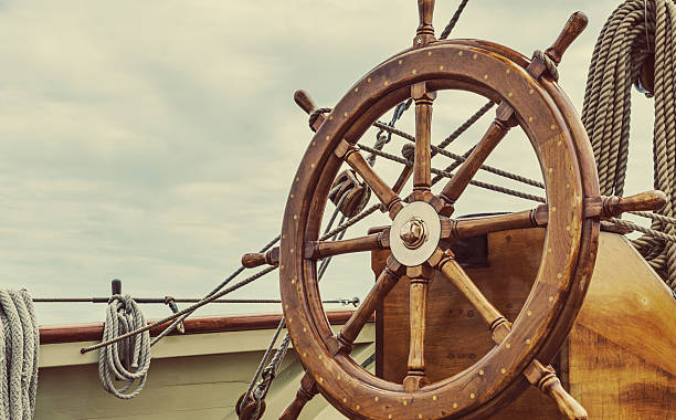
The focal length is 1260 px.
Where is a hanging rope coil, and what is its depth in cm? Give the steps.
Position in the image: (124, 350)
Endpoints: (124, 295), (124, 399)
Size in the image = 399 - 295 = 104 px
Actual size ≈ 37.6 cm
Distance = focal length × actual size / size in the image = 1260 × 37.6 / 104 = 455.5 cm
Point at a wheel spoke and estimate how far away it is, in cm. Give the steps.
Position in the image: (542, 216)
Endpoints: (443, 231), (664, 198)
Size in the image = √((664 - 443)² + (231 - 198)²) = 223 px
Actual size ≈ 57.4 cm
Distance = focal length × actual size / size in the image = 1260 × 57.4 / 223 = 324.3 cm
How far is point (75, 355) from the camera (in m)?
4.468
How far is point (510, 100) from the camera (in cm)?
330.7
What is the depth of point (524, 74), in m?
3.300
